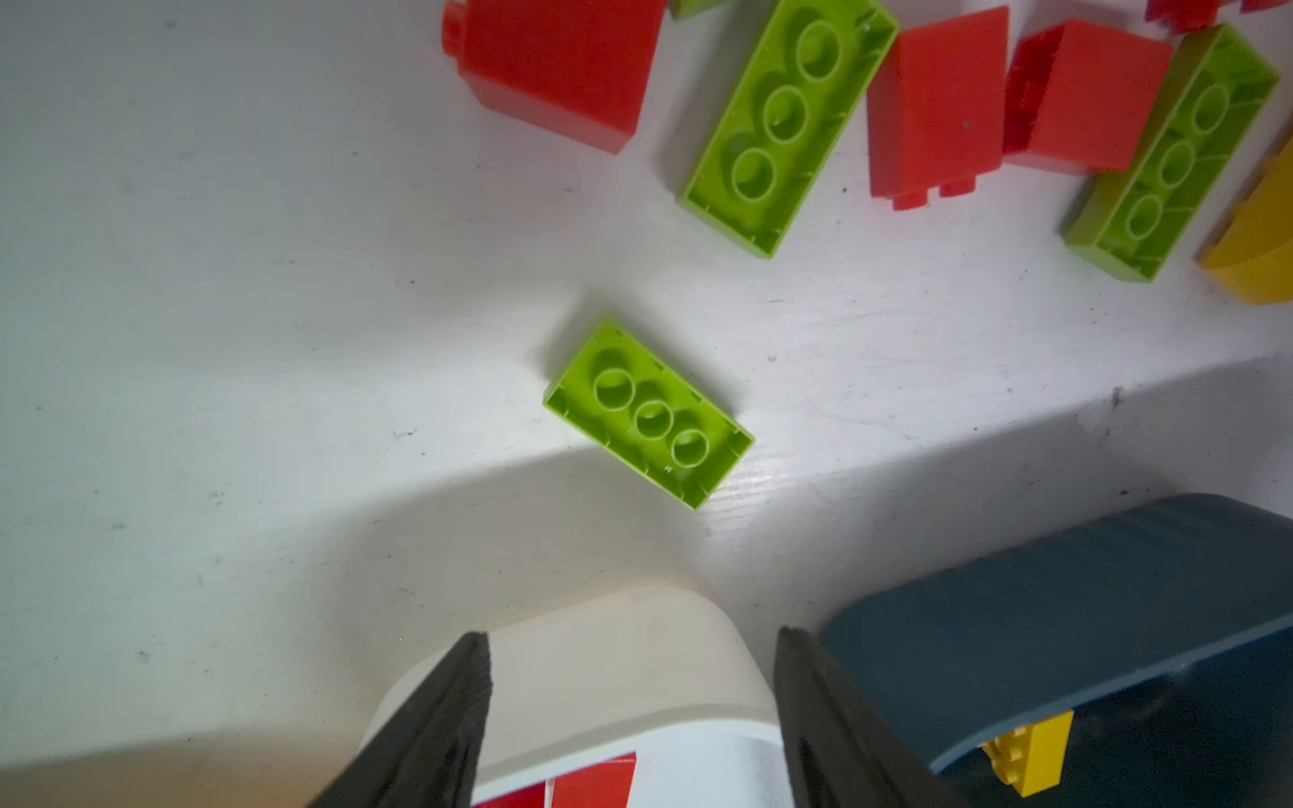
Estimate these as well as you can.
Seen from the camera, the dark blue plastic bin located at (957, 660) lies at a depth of 15.7 cm.
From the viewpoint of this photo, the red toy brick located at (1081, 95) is 13.2 cm away.
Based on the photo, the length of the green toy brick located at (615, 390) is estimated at 6.2 cm.
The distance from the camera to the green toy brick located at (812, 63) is 12.3 cm.
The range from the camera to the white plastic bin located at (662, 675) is 12.9 cm.
